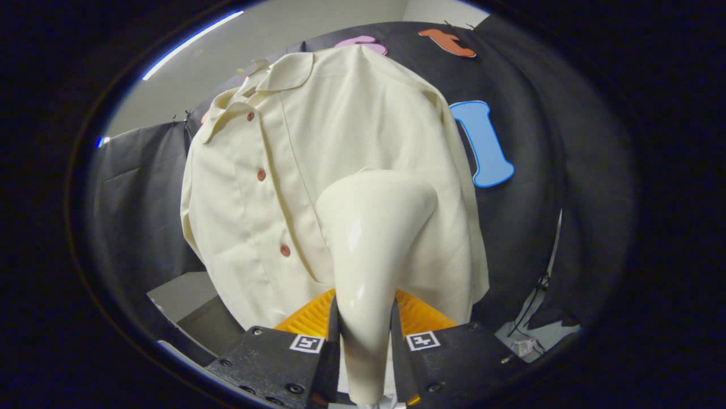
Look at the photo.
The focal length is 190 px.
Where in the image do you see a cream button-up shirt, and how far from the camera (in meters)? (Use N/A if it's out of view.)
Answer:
x=295, y=170, 0.165 m
